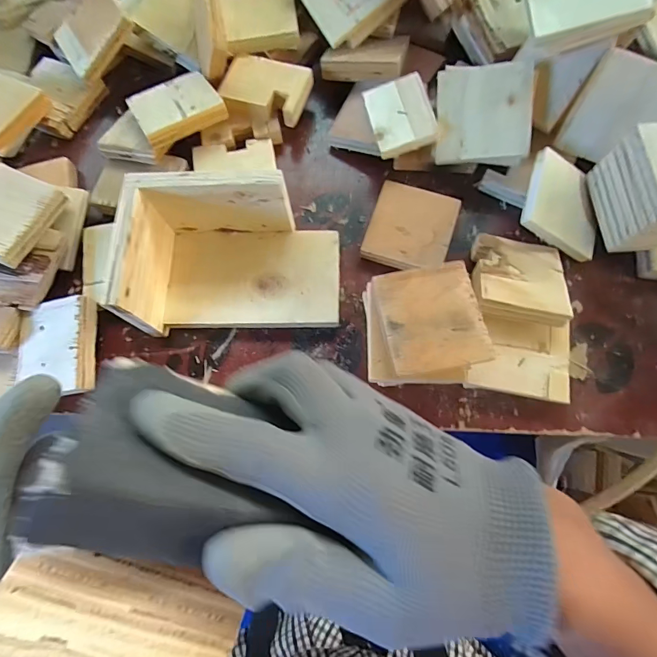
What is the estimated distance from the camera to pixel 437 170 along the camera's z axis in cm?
43.5

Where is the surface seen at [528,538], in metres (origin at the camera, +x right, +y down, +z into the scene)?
(0.074, 0.078, 0.143)

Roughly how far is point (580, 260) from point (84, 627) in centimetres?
46.9

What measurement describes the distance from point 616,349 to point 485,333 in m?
0.167

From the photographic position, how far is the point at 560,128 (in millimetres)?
395

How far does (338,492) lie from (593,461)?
2.934 ft

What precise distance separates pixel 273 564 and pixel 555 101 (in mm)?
471

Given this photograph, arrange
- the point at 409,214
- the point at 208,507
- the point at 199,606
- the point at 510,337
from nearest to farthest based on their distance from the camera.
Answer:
the point at 208,507 < the point at 199,606 < the point at 510,337 < the point at 409,214

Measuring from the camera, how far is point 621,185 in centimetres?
36.1

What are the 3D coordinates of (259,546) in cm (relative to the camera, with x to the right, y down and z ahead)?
(-2.5, 7.8, 13.8)

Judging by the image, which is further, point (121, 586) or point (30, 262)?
point (30, 262)

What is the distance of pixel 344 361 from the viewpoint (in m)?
0.386

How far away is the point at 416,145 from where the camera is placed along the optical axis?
0.405m

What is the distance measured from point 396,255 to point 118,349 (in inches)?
11.90

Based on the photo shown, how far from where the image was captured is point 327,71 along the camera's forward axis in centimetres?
44.7

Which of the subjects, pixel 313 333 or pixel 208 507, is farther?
pixel 313 333

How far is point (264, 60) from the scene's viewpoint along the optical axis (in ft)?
1.450

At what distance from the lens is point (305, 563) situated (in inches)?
5.43

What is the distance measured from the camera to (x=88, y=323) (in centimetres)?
37.1

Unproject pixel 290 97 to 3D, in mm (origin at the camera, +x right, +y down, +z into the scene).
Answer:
(-41, -254, 424)

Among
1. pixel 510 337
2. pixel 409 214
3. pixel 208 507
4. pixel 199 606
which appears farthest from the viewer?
pixel 409 214

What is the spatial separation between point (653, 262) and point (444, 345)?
9.73 inches
